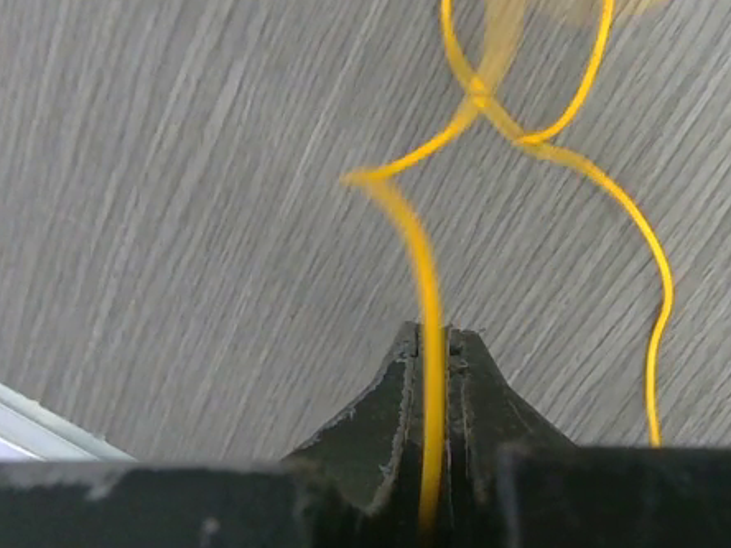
Say the depth of the point at (438,178). (in cm) about 18.2cm
From this vantage point, how far off is the point at (231,38) in cm? about 18.5cm
What's the z-distance of the point at (634,301) from the camera in cm? about 17.8cm
What's the camera depth reading for the point at (160,152) in cm? about 20.3cm
please estimate depth for the point at (605,275)
(in cm) about 17.8cm
In this photo, does the point at (153,336) lie less than 51cm from the point the shot was taken from? True or false? true
Estimate the camera's range to the point at (502,152). (in cm) about 17.4cm
